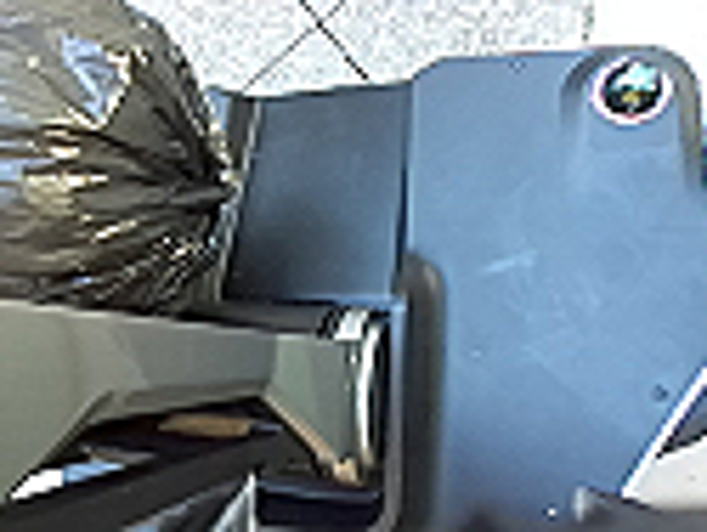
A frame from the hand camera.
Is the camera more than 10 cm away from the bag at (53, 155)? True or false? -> true
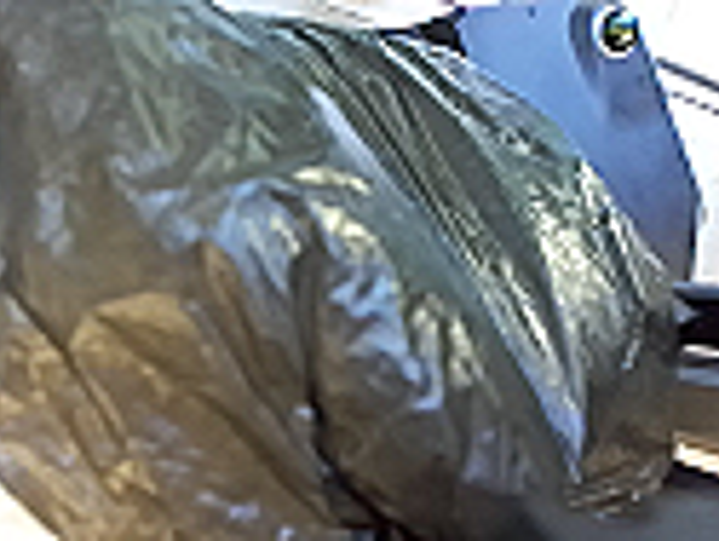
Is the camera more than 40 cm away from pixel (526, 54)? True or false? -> true
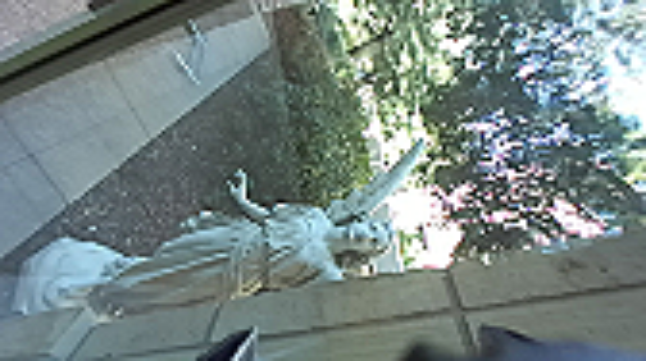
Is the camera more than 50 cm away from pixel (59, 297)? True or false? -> true
